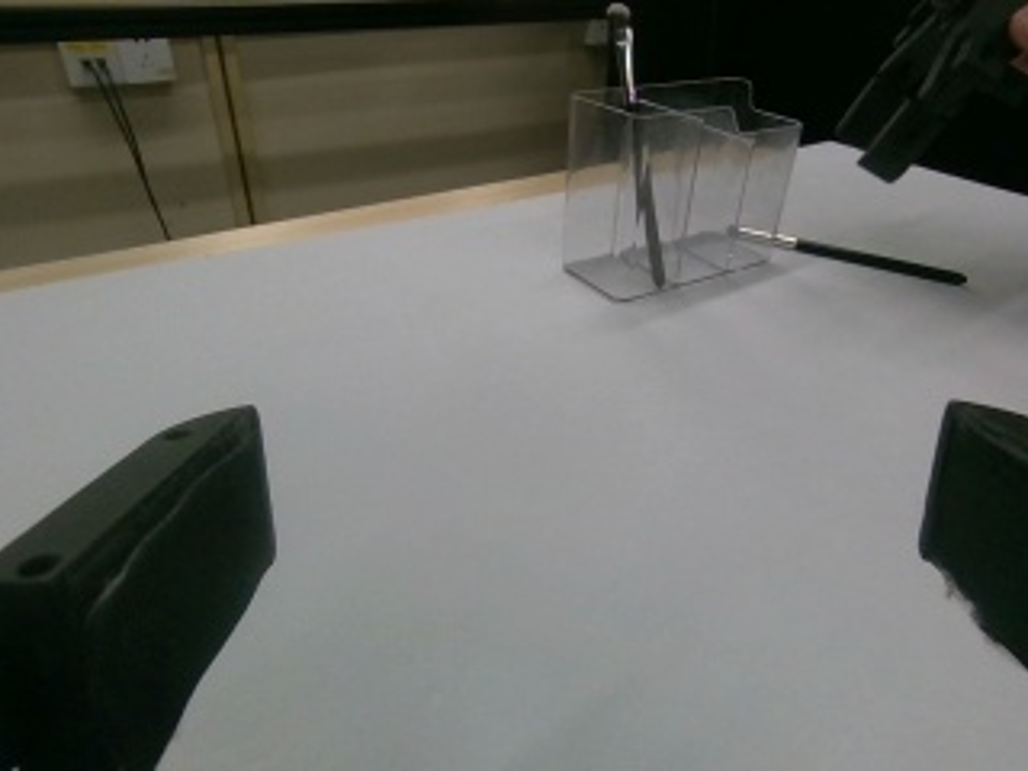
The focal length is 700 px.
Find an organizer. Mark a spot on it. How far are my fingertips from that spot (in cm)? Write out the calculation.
Where the fingertips would meet: pixel (587, 432), depth ≈ 11.4 cm
Organizer: pixel (685, 155), depth ≈ 35.5 cm
Forward = object depth - fingertip depth = 35.5 - 11.4 = 24.1 cm
Right of the fingertips ≈ 7.1 cm
Down from the fingertips ≈ -12.5 cm
Total distance = √(forward² + right² + down²) = √(24.1² + 7.1² + (-12.5)²) = 28.1 cm
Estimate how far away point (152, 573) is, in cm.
7.0
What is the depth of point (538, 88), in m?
1.734
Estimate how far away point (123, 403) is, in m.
0.296
